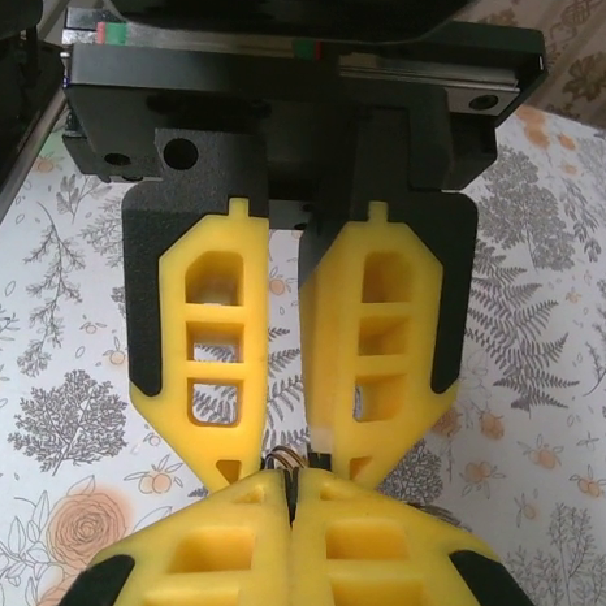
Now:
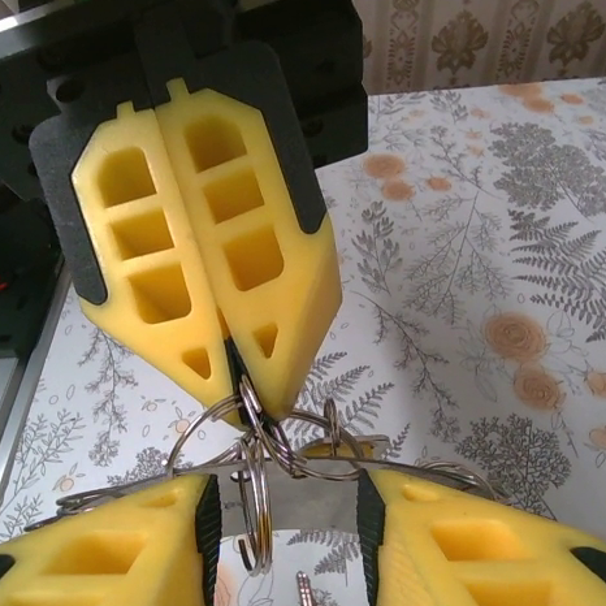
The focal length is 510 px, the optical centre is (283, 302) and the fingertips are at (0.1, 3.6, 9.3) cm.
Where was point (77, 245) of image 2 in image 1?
[145, 329]
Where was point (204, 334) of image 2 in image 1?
[244, 450]
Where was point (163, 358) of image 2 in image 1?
[197, 457]
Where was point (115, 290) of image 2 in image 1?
[170, 386]
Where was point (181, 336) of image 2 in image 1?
[222, 445]
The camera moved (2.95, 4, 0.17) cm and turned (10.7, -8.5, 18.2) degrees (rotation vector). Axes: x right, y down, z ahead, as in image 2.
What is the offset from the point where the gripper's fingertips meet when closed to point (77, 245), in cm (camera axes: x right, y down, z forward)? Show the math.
In image 1: (145, 329)
Lens distortion: small
With the camera's turn undone = (145, 329) rotated by (-10.7, 8.5, -18.2) degrees = (250, 454)
Disparity in y = 454 - 245 = 209 px
Pixels from centre = 454 - 302 = 152 px
Depth = (focal length * move down - pixels from centre * move ahead) / disparity = (510 * 4 - 152 * 0.17) / 209 = (2040 - 25.84) / 209 = 2014.16 / 209 = 9.6 cm
Right of the camera = (x - centre x) * depth / focal length = (77 - 283) * 9.6 / 510 = -3.9 cm
Down from the camera = (y - centre y) * depth / focal length = (245 - 302) * 9.6 / 510 = -1.1 cm
Offset = (right, down, depth) - fingertips = (-3.9, -1.1, 9.6) - (0.1, 3.6, 9.3) = (-4.0, -4.7, 0.3) cm
If I closed now, would that point be between the fingertips? no
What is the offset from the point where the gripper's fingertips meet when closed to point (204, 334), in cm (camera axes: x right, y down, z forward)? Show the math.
In image 1: (244, 450)
Lens distortion: small
With the camera's turn undone = (244, 450) rotated by (-10.7, 8.5, -18.2) degrees = (387, 553)
Disparity in y = 553 - 334 = 219 px
Pixels from centre = 553 - 302 = 251 px
Depth = (focal length * move down - pixels from centre * move ahead) / disparity = (510 * 4 - 251 * 0.17) / 219 = (2040 - 42.67) / 219 = 1997.33 / 219 = 9.1 cm
Right of the camera = (x - centre x) * depth / focal length = (204 - 283) * 9.1 / 510 = -1.4 cm
Down from the camera = (y - centre y) * depth / focal length = (334 - 302) * 9.1 / 510 = 0.6 cm
Offset = (right, down, depth) - fingertips = (-1.4, 0.6, 9.1) - (0.1, 3.6, 9.3) = (-1.5, -3.0, -0.2) cm
If I closed now, would that point be between the fingertips? no
